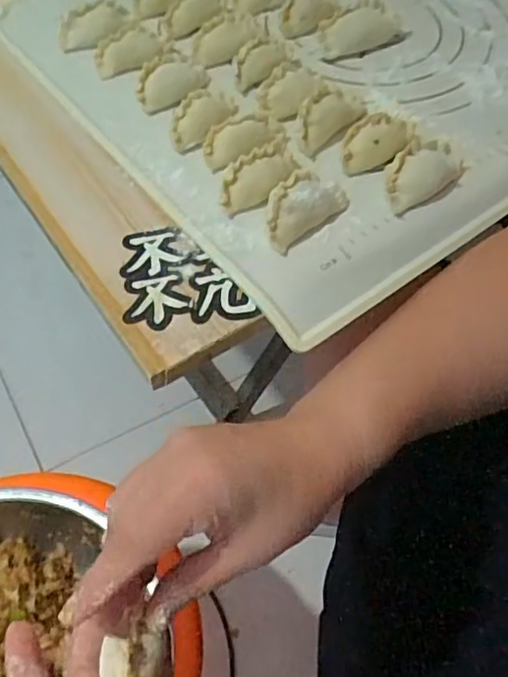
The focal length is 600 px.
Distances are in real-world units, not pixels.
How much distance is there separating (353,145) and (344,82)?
0.08 meters

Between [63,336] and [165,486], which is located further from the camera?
[63,336]

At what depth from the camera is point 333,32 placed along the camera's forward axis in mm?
460

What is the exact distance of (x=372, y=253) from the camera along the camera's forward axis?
35.9 cm

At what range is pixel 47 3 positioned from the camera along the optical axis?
19.33 inches

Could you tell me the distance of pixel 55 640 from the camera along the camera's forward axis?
0.43 metres

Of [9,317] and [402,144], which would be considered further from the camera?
[9,317]

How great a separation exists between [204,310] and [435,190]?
0.541 ft

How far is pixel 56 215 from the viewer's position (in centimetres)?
36.2

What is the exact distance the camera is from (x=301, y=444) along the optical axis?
0.923 feet

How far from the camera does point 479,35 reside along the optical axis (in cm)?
48.1

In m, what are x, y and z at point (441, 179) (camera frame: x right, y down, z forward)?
(0.117, -0.099, 0.385)

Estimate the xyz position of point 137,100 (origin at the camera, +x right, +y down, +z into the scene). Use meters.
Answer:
(-0.080, -0.163, 0.420)

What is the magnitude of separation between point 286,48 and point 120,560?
0.37m

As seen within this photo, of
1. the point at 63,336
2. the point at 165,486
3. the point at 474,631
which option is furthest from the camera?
the point at 63,336

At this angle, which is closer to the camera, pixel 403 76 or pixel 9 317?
pixel 403 76

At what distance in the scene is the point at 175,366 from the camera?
31.7 cm

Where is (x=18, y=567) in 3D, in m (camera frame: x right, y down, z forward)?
(-0.173, 0.168, 0.432)

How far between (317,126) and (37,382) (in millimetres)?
617

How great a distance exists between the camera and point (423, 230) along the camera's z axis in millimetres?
374

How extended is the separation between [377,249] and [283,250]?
5.7 cm

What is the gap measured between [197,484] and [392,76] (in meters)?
0.35

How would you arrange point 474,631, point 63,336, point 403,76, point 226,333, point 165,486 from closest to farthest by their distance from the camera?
1. point 165,486
2. point 226,333
3. point 474,631
4. point 403,76
5. point 63,336
